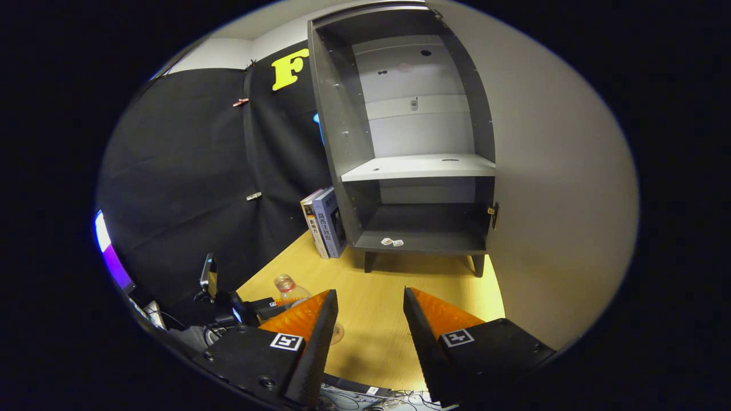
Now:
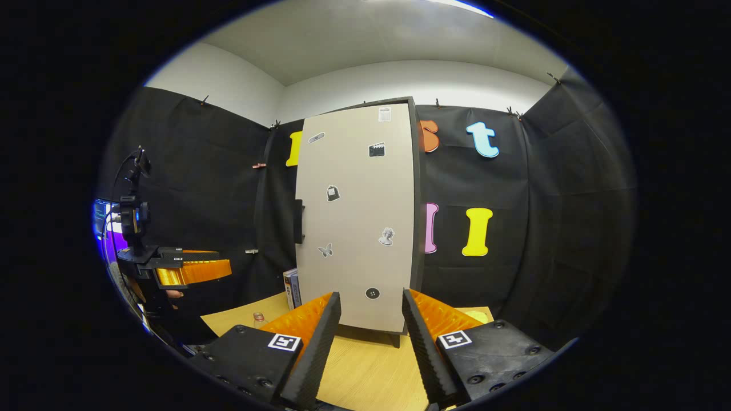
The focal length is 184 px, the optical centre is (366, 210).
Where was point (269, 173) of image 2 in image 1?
[255, 104]
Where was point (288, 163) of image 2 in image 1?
[275, 87]
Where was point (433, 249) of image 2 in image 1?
hidden
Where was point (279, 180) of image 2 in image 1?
[268, 106]
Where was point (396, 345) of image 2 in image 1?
[478, 268]
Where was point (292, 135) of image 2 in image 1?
[274, 63]
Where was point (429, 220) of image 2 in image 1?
hidden
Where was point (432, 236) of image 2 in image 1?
hidden
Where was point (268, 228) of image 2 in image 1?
[266, 163]
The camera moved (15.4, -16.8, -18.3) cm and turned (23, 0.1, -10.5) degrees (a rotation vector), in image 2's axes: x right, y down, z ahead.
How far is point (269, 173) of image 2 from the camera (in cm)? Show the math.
Match in image 1: (255, 104)
Lens distortion: too large to triangulate
Estimated depth ≈ 124.2 cm
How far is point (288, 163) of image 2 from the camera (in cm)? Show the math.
Match in image 1: (275, 87)
Lens distortion: too large to triangulate
Estimated depth ≈ 120.1 cm
